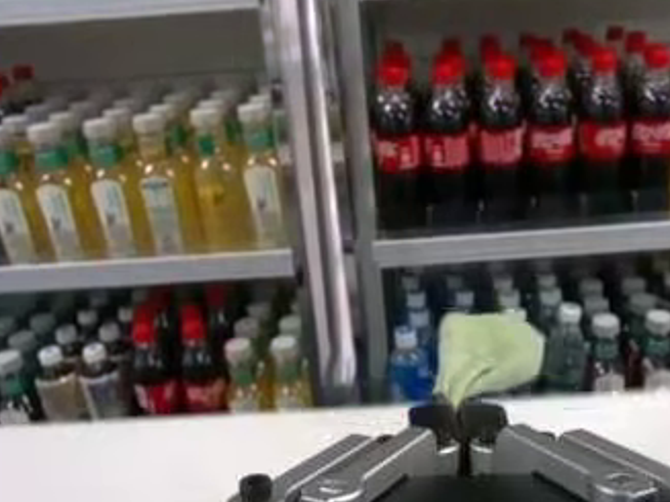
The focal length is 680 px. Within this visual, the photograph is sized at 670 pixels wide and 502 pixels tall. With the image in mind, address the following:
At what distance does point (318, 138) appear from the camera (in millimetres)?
812

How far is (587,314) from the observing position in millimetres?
998

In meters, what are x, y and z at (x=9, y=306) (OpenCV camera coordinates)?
(-0.570, 0.100, 1.304)

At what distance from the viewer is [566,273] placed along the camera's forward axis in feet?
3.709

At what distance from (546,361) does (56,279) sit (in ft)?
2.349

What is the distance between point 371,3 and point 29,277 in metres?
0.677

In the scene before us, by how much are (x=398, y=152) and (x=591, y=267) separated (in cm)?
45.5

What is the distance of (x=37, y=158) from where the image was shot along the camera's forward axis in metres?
1.010

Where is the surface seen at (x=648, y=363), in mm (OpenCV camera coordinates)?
(464, 167, 945)

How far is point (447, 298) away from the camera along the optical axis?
112.9 centimetres

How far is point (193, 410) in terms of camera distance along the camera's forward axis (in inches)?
42.01

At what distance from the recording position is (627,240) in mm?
898

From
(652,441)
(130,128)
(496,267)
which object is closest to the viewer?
(652,441)

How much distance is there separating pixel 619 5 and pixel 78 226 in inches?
37.31

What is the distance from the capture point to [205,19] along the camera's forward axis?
124.2 cm

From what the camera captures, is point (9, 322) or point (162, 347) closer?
point (162, 347)

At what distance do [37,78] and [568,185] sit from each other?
0.951 metres

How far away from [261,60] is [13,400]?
2.272ft

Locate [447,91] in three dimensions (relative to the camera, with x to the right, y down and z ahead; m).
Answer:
(0.154, -0.215, 0.907)

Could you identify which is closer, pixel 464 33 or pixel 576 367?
pixel 576 367

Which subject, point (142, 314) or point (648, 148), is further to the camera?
point (142, 314)

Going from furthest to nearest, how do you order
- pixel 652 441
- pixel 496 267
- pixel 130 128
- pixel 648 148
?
1. pixel 496 267
2. pixel 130 128
3. pixel 648 148
4. pixel 652 441

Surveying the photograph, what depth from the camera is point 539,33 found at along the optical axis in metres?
1.164
